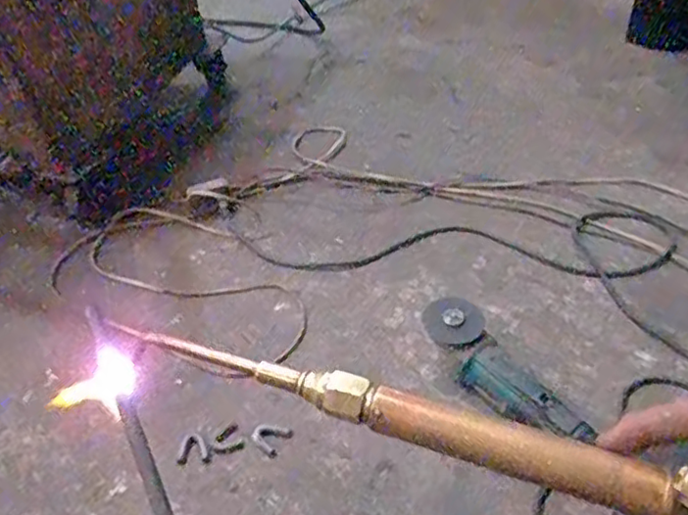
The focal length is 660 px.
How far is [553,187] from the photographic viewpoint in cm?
125.2

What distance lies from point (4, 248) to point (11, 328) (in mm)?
175

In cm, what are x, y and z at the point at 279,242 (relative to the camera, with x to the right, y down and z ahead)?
(-11.9, -2.8, 121.7)

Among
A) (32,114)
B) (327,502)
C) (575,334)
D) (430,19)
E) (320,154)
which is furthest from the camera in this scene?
(430,19)

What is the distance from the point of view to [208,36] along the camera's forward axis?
1440 mm

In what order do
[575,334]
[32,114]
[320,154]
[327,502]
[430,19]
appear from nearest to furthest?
[327,502]
[575,334]
[32,114]
[320,154]
[430,19]

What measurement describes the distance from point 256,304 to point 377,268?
226mm

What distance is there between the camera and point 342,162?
4.413ft

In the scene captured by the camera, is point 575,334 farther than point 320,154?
No

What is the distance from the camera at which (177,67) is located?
132.2 cm

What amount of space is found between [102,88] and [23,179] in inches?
8.86

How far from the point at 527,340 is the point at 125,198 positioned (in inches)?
30.83

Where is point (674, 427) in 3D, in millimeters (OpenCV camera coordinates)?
(167, 86, 331)

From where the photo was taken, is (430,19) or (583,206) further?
(430,19)

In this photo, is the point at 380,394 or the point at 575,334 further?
the point at 575,334

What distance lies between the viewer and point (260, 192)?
1279 millimetres

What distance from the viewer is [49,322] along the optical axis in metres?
1.137

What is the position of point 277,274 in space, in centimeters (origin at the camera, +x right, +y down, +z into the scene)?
(-11.7, 3.0, 116.1)

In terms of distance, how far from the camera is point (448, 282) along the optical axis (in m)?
1.129

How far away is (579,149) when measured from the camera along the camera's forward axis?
4.828ft

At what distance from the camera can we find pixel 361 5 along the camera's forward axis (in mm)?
1831

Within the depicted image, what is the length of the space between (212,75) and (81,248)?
1.547ft

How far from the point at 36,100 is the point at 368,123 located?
73.8cm
